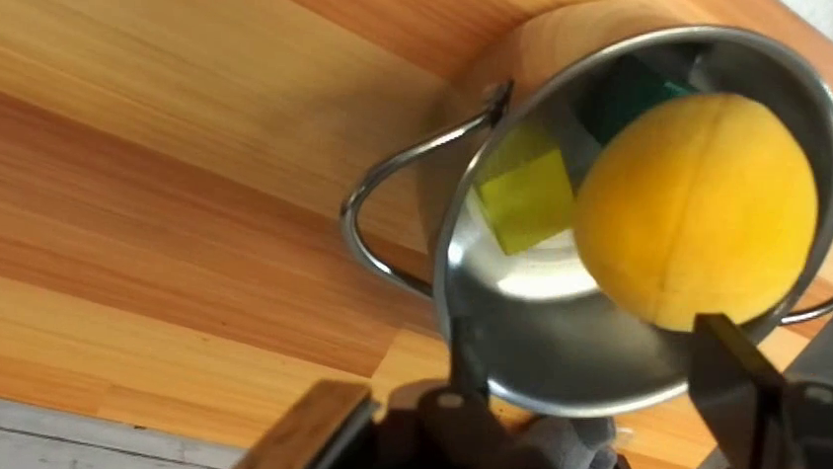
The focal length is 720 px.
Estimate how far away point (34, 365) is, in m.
0.261
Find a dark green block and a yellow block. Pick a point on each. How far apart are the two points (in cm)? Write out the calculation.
Dark green block: pixel (632, 97), depth ≈ 23.7 cm
Yellow block: pixel (527, 201), depth ≈ 23.8 cm
Gap across the image ≈ 4.8 cm
Depth gap = 23.8 − 23.7 = 0.1 cm
Straight-line distance = √(gap across the image² + depth gap²) = √(4.8² + 0.1²) = 4.8 cm
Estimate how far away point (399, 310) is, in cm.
28.8
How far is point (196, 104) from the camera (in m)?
0.227
